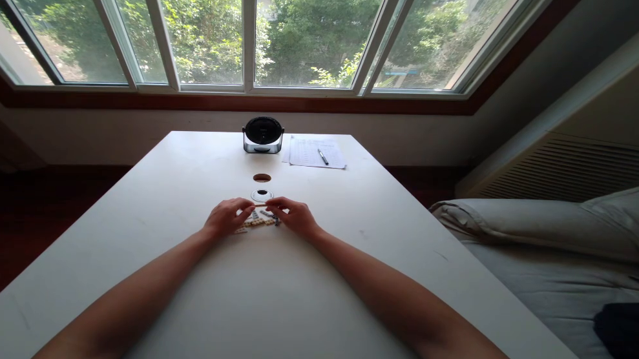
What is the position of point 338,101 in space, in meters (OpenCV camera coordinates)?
(0.119, -0.730, 1.489)

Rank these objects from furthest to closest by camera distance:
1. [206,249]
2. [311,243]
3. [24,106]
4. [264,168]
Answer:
[24,106]
[264,168]
[311,243]
[206,249]

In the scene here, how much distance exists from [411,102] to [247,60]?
1220 mm

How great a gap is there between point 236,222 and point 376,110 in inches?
65.30

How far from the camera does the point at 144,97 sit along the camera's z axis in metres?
1.059

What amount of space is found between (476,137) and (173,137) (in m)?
2.330

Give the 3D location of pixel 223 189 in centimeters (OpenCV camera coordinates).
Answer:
(-29.1, 4.2, 57.2)

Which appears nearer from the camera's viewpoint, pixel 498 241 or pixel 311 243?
pixel 311 243

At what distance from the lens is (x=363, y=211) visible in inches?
24.04

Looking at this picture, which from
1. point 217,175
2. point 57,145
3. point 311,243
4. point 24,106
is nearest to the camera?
point 311,243

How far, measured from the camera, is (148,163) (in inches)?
23.80

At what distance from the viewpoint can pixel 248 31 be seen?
903mm

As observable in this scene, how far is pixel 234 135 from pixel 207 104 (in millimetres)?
670

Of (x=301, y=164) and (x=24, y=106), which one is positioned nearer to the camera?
(x=301, y=164)

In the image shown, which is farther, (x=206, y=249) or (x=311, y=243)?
(x=311, y=243)

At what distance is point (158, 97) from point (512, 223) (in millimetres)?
2120

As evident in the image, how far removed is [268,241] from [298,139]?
2.212 ft

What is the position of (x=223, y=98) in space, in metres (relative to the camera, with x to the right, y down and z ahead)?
(-0.644, -0.736, 1.220)

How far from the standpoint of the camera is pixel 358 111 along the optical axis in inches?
67.04

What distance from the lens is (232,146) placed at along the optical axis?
81.3 cm

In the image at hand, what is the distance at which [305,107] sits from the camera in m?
1.510

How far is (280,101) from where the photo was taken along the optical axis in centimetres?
135.5

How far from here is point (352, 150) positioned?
3.034 feet
